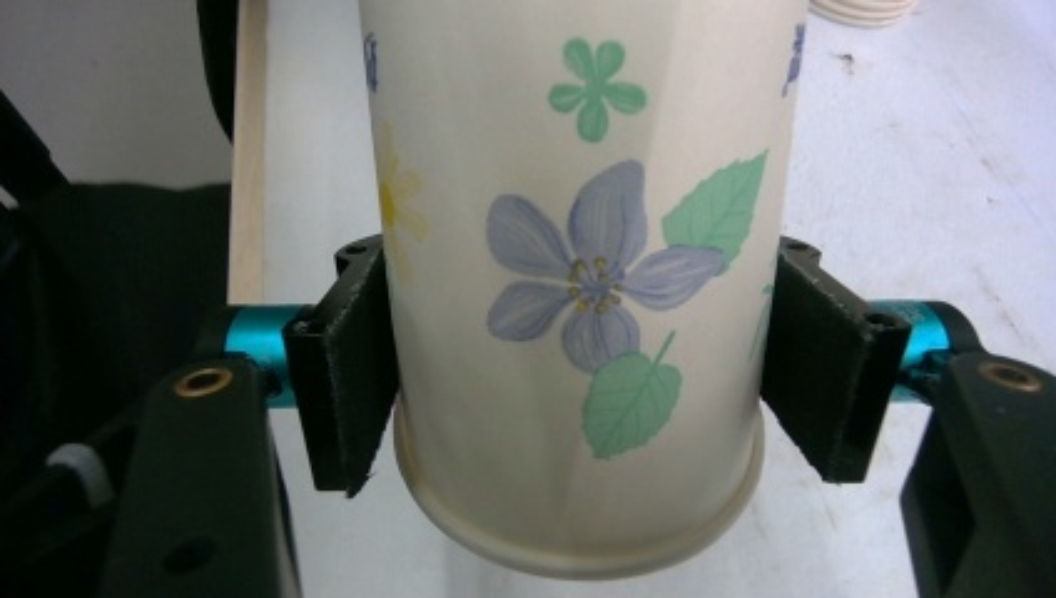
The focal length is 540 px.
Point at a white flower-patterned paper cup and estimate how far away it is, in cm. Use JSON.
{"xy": [584, 118], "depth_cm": 6.2}
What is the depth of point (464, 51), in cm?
6.2
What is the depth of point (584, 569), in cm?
8.3
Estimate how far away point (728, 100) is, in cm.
6.5
